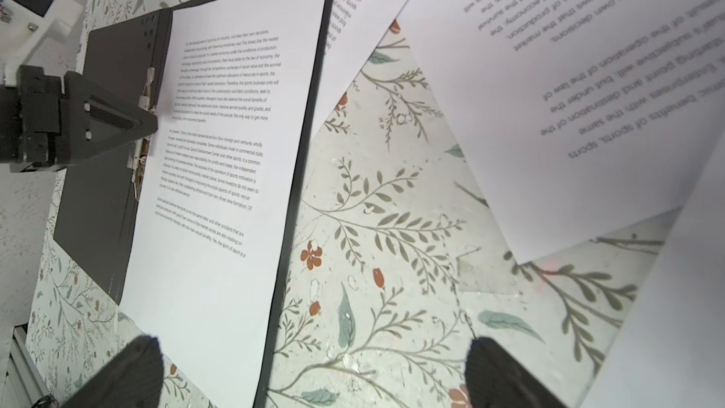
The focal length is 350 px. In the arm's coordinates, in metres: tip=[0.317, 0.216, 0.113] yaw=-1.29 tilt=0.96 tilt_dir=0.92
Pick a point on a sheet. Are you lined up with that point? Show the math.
Sheet: pixel (589, 19)
Spot straight below the gripper: (445, 310)
Gap right in the image: about 0.073 m
Gap up in the image: about 0.112 m
Image right, in the arm's axes = (cos(yaw), sin(yaw)) = (cos(-1.29), sin(-1.29)) = (0.277, -0.961)
Image up, in the arm's axes = (-sin(yaw), cos(yaw)) = (0.961, 0.277)
Move = gap right * image right + gap up * image up = 0.073 * (0.277, -0.961) + 0.112 * (0.961, 0.277) = (0.128, -0.039) m
Target = tip + move = (0.317, 0.216) + (0.128, -0.039) = (0.445, 0.177) m
Distance to move = sqrt(0.128^2 + (-0.039)^2) = 0.134 m
Lined up (within 0.02 m)? 0.134 >= 0.02, so no
